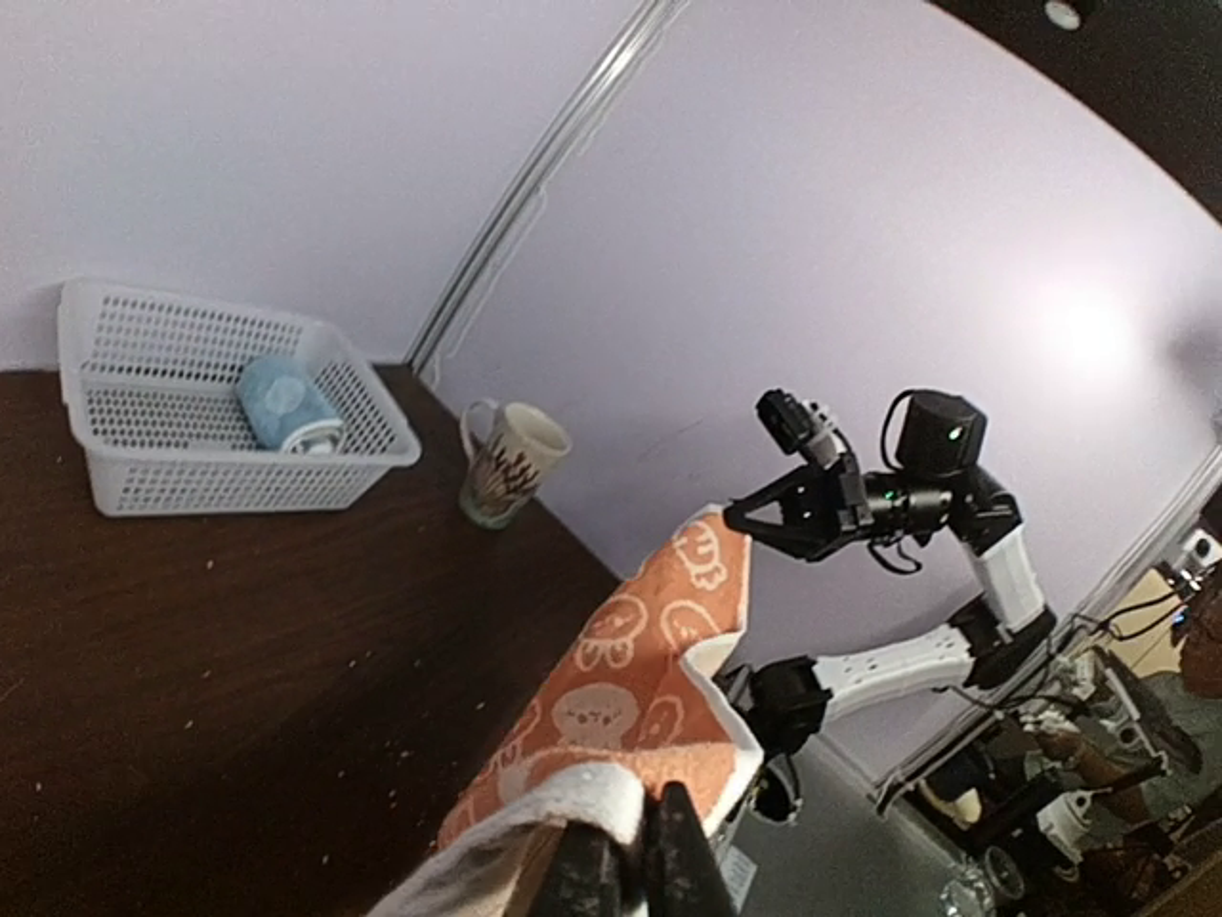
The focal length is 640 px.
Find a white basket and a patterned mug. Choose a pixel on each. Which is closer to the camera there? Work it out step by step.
White basket: at (149, 362), depth ≈ 54.5 cm
Patterned mug: at (527, 444), depth ≈ 72.6 cm
Compare the depths: 54.5 < 72.6
Closer: white basket
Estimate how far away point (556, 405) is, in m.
0.974
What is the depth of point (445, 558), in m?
0.690
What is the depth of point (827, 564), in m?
0.841
